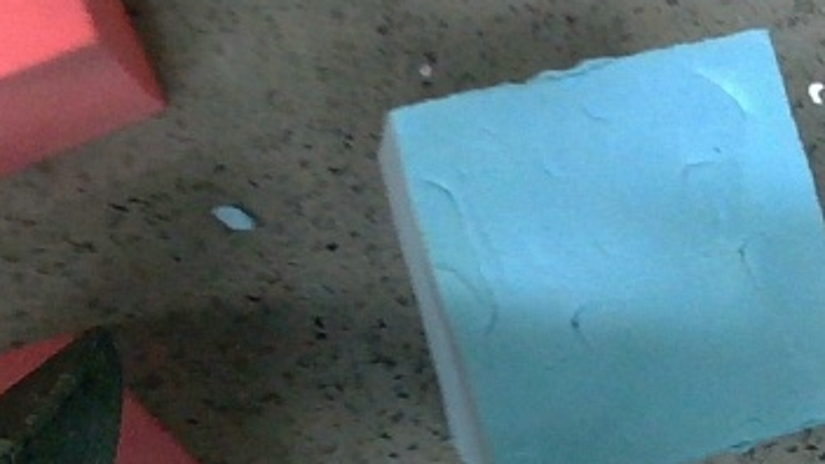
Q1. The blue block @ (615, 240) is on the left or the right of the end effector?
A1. Right, no doubt.

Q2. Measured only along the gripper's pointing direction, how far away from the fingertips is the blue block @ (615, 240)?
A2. About 33 millimeters, forward only.

